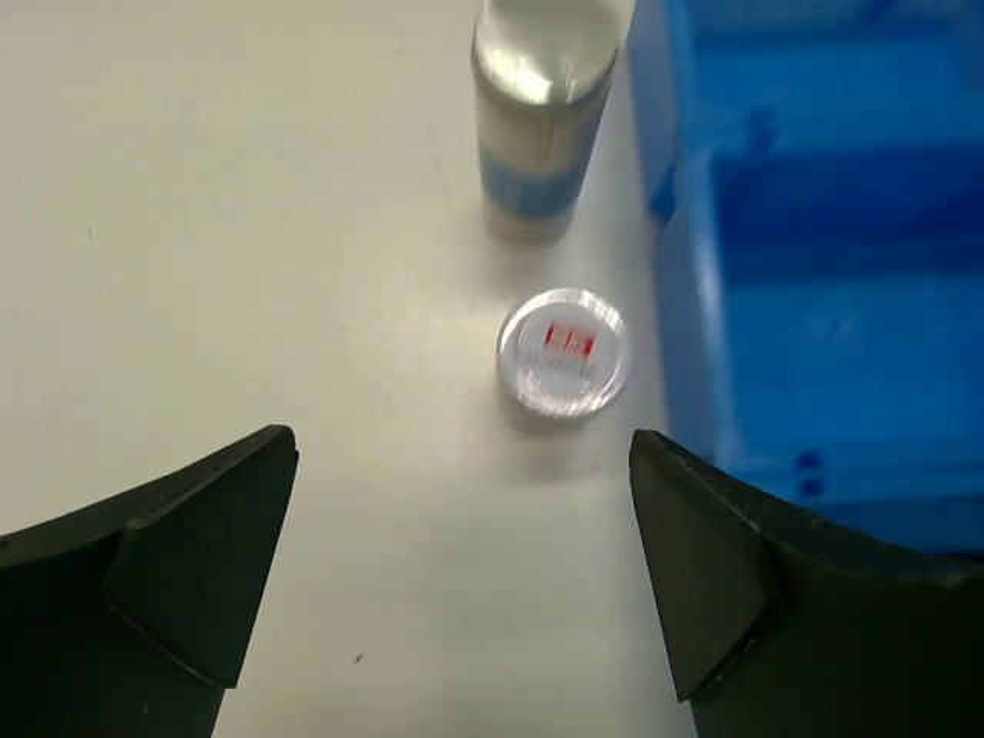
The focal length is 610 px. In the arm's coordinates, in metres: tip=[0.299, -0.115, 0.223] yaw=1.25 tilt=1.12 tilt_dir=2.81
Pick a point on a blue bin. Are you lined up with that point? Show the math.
Blue bin: at (811, 131)
Going straight down, the gripper lands at: (469, 486)
Gap right in the picture ≈ 0.152 m
Gap up in the picture ≈ 0.148 m
Picture right, in the arm's axes = (cos(yaw), sin(yaw)) = (cos(1.25), sin(1.25)) = (0.315, 0.949)
Picture up, in the arm's axes = (-sin(yaw), cos(yaw)) = (-0.949, 0.315)
Move = gap right * picture right + gap up * picture up = 0.152 * (0.315, 0.949) + 0.148 * (-0.949, 0.315) = (-0.093, 0.191) m
New position = tip + move = (0.299, -0.115) + (-0.093, 0.191) = (0.206, 0.076) m
Length of the move = sqrt((-0.093)^2 + 0.191^2) = 0.212 m
Lined up (within 0.02 m)? 0.212 >= 0.02, so no
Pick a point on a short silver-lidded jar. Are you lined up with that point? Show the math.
Short silver-lidded jar: at (565, 346)
Going straight down, the gripper lands at: (469, 486)
Gap right in the picture ≈ 0.043 m
Gap up in the picture ≈ 0.055 m
Picture right, in the arm's axes = (cos(yaw), sin(yaw)) = (cos(1.25), sin(1.25)) = (0.315, 0.949)
Picture up, in the arm's axes = (-sin(yaw), cos(yaw)) = (-0.949, 0.315)
Move = gap right * picture right + gap up * picture up = 0.043 * (0.315, 0.949) + 0.055 * (-0.949, 0.315) = (-0.039, 0.058) m
New position = tip + move = (0.299, -0.115) + (-0.039, 0.058) = (0.260, -0.057) m
Length of the move = sqrt((-0.039)^2 + 0.058^2) = 0.070 m
Lined up (within 0.02 m)? 0.070 >= 0.02, so no
